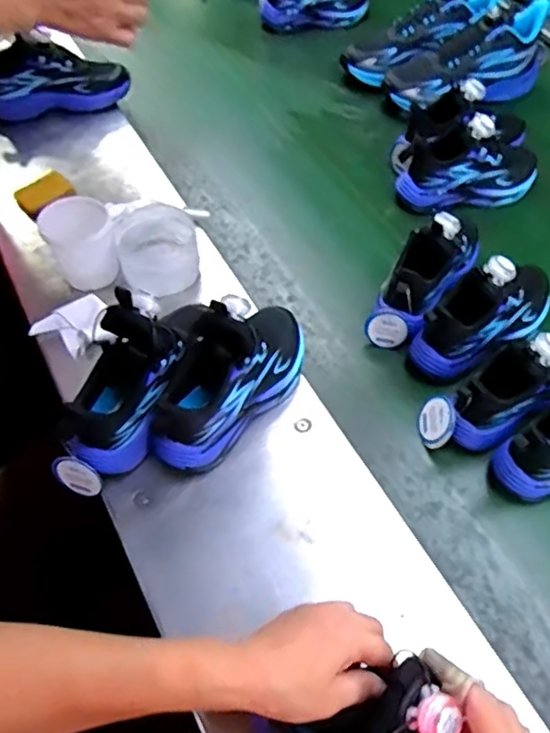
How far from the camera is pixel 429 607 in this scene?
0.500 metres

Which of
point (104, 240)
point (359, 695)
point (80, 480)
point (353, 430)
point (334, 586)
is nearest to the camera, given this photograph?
point (359, 695)

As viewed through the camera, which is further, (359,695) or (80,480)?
(80,480)

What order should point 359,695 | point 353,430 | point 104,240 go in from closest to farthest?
1. point 359,695
2. point 353,430
3. point 104,240

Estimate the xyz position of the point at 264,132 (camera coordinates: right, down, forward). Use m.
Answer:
(-0.014, -0.357, 0.951)

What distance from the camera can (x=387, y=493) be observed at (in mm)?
583

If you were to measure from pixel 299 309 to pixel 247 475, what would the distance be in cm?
24.8

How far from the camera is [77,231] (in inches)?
28.63

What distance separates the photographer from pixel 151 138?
3.082 ft

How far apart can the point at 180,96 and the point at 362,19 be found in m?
0.443

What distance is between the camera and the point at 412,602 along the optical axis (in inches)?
19.73

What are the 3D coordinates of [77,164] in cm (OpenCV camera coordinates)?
(-28.1, -28.5, 89.6)

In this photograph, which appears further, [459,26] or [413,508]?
[459,26]

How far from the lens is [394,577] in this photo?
1.693 feet

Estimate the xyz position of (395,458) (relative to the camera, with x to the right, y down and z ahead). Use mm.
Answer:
(128, 97, 611)

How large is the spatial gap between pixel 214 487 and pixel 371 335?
10.30 inches

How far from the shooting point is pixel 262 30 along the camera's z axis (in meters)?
1.166

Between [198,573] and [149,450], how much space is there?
12.9cm

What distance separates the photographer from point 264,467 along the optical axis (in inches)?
22.64

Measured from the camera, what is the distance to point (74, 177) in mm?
877

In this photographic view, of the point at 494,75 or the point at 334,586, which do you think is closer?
the point at 334,586

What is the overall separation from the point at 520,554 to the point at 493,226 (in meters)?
0.445

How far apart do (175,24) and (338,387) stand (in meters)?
0.895
